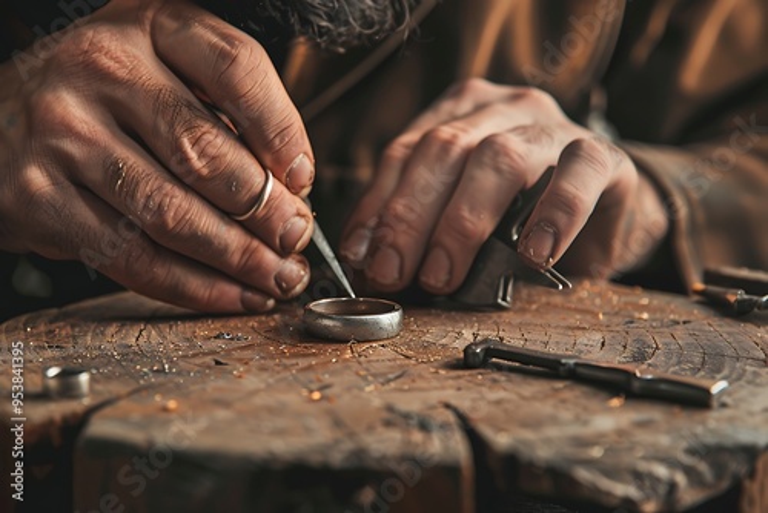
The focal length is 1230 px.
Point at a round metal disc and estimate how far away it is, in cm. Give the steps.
Location: (354, 318)
Edge pixels: (304, 318), (401, 320)
Span in pixels = √((401 − 304)² + (320 − 318)²) = 97 px
True span ≈ 2.6 cm
Distance = focal length × true span / span in pixels = 1230 × 2.6 / 97 = 33.0 cm
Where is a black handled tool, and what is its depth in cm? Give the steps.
Location: (602, 372)
Edge pixels: (464, 347), (719, 393)
Span in pixels = √((719 − 464)² + (393 − 347)²) = 259 px
True span ≈ 6.1 cm
Distance = focal length × true span / span in pixels = 1230 × 6.1 / 259 = 29.0 cm
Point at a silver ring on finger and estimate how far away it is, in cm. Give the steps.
Location: (258, 198)
Edge pixels: (241, 220), (274, 177)
Span in pixels = √((274 − 241)² + (220 − 177)²) = 54 px
True span ≈ 1.5 cm
Distance = focal length × true span / span in pixels = 1230 × 1.5 / 54 = 34.2 cm
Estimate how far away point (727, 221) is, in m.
0.481
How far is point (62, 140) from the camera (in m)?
0.337
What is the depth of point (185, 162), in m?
0.337
